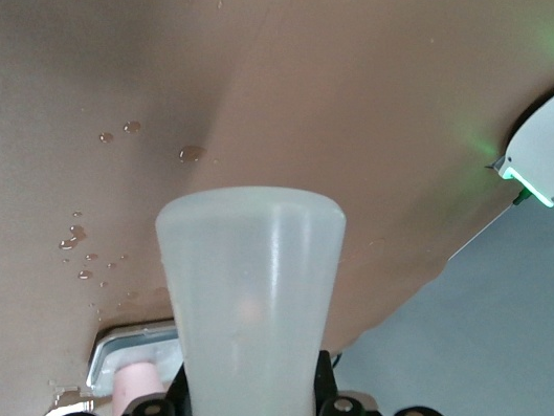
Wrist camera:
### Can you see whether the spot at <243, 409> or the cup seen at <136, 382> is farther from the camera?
the cup seen at <136, 382>

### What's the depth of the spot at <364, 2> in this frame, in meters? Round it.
around 0.31 m

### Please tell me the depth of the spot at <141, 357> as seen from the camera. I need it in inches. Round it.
around 21 in

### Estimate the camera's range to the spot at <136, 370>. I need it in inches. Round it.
around 21 in

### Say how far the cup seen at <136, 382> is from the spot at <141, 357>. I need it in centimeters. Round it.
around 3 cm

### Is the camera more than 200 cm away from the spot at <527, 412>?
no

